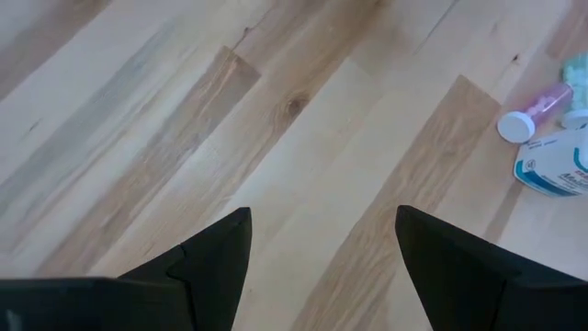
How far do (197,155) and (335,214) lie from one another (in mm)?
115

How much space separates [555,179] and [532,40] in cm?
14.3

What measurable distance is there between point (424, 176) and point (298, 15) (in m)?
0.17

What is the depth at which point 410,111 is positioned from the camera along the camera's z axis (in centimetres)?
25.2

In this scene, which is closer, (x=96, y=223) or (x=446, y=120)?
(x=96, y=223)

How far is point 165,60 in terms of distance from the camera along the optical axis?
0.770 feet

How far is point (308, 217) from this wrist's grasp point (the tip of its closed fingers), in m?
0.12

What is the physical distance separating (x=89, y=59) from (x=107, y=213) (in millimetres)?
121

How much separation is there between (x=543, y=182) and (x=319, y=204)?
0.588 ft

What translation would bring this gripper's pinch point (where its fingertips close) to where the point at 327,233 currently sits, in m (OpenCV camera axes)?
(0.013, 0.031, 0.117)

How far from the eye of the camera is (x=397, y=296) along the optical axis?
0.23 m

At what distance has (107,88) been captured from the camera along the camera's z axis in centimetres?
22.6

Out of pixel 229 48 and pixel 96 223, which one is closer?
pixel 96 223

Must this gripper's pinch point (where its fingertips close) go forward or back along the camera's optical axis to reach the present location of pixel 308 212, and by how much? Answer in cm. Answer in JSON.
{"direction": "forward", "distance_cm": 11.8}

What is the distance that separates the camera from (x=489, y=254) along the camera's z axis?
68 millimetres

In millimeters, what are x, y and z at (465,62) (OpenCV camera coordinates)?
(152, -95, 266)

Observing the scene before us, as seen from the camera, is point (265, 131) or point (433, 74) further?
point (433, 74)

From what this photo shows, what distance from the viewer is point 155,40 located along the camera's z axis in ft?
0.78

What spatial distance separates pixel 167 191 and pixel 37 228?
3.53 inches

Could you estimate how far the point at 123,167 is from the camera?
21.8 cm

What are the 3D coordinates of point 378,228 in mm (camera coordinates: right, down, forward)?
(64, 47, 232)

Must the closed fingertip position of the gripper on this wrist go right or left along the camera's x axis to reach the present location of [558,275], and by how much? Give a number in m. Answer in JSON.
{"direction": "right", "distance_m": 0.043}

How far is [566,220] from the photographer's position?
25.1 cm

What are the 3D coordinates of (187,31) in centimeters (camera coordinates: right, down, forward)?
(-8.9, -11.1, 24.1)

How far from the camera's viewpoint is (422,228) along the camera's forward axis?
8.7 centimetres
